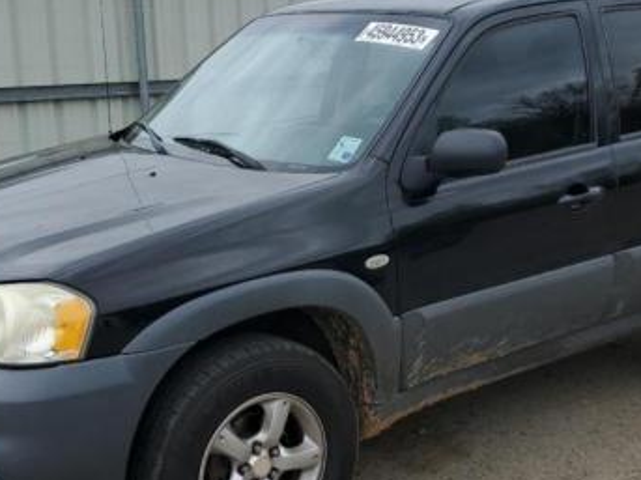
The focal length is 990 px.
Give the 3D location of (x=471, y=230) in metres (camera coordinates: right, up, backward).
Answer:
(0.54, 0.03, -3.53)

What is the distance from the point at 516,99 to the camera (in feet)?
12.4

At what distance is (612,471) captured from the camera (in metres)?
3.91

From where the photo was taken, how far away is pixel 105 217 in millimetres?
3078

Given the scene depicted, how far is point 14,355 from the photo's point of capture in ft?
8.88

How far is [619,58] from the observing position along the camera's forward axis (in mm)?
4093

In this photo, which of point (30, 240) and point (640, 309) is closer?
point (30, 240)

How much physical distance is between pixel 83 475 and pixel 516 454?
2.00 metres

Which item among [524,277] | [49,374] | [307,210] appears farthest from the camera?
[524,277]

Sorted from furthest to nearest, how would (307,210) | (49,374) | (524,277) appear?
(524,277) → (307,210) → (49,374)

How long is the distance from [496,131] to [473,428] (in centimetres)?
145

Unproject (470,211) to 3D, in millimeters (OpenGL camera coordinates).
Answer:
(532, 99, -3521)

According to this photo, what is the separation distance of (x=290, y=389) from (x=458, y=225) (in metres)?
0.88

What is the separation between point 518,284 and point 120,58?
6060 mm

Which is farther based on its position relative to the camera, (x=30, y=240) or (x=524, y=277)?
(x=524, y=277)

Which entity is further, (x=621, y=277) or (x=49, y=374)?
(x=621, y=277)

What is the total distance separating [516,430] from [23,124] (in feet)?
18.5

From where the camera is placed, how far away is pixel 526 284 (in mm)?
3737

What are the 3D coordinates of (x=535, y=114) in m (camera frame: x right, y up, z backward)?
(0.83, 0.48, -3.82)

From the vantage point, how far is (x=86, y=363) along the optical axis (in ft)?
8.93

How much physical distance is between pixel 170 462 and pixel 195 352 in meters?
0.34

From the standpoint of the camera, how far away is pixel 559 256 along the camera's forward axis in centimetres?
384

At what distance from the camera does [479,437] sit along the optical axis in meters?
4.25
